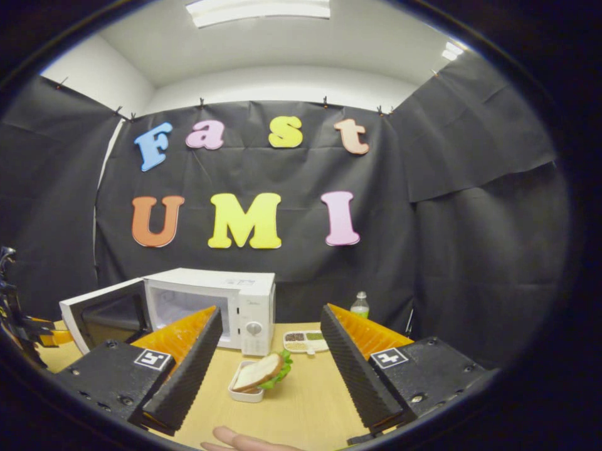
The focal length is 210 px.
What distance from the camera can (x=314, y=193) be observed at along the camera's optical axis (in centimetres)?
99.0

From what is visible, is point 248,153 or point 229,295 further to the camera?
point 248,153

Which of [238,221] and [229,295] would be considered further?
[238,221]

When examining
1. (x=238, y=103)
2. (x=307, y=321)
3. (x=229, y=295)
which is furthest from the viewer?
(x=238, y=103)

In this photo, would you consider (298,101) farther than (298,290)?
Yes

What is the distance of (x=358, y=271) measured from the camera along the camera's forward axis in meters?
0.945

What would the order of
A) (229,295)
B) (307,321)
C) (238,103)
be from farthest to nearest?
(238,103) → (307,321) → (229,295)

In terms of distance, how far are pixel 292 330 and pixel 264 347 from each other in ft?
0.837

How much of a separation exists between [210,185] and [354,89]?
1.851 m

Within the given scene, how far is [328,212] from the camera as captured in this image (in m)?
0.972

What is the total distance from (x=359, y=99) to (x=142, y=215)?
2114 millimetres

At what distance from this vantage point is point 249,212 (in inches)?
37.27

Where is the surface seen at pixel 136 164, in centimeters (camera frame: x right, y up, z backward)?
(-87.8, 39.8, -77.3)

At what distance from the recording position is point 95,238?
23.99 inches

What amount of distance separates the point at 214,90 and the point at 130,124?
3.384 feet

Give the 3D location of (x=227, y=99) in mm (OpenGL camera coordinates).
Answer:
(-441, 973, -1033)

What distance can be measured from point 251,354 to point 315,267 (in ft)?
1.792

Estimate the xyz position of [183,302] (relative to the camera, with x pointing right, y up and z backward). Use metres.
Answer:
(-0.495, -0.384, -0.702)

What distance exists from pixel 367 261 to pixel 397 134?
0.912m

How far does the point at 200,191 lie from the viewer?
3.004ft

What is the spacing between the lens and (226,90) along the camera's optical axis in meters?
1.387

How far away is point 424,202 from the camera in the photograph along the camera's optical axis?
0.876 m

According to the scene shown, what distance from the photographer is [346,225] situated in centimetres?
96.5
